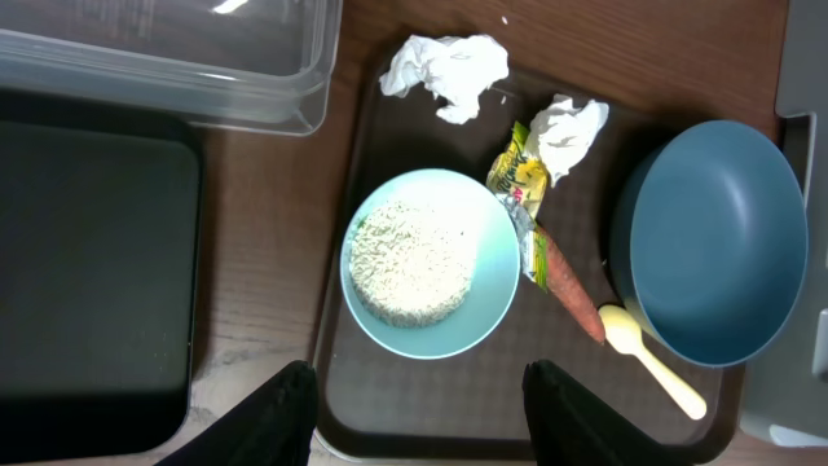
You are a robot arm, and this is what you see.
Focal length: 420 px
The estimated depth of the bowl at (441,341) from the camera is 0.283 m.
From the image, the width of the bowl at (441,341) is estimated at 0.117 m.
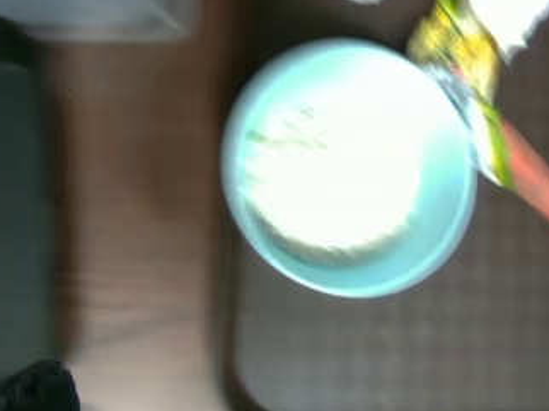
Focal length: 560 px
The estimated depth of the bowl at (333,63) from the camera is 0.274 m.
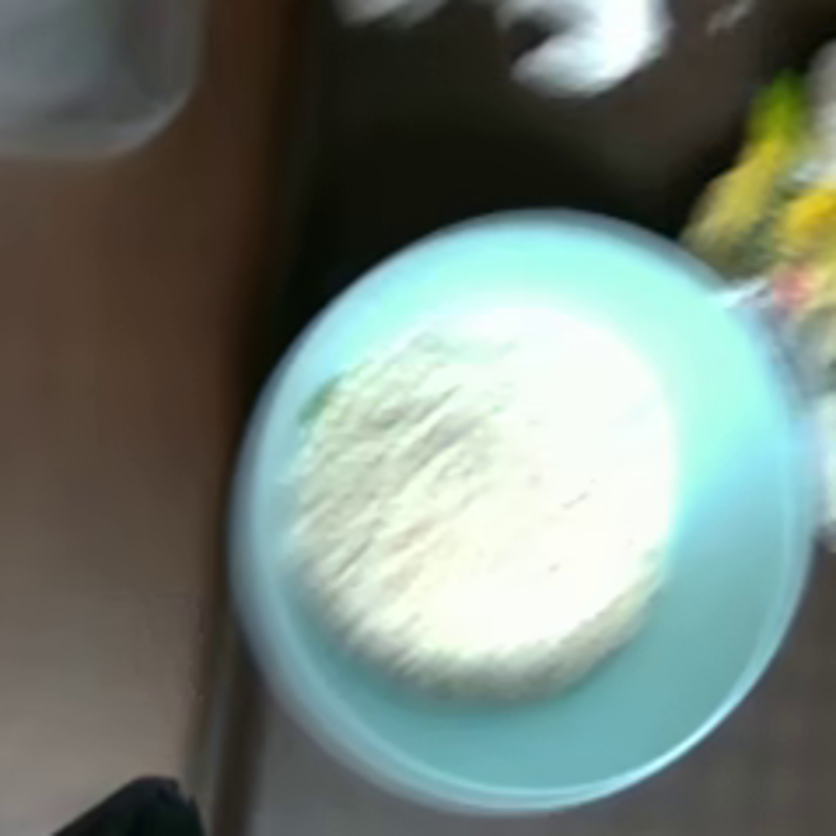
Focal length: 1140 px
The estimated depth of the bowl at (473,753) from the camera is 0.243 m.
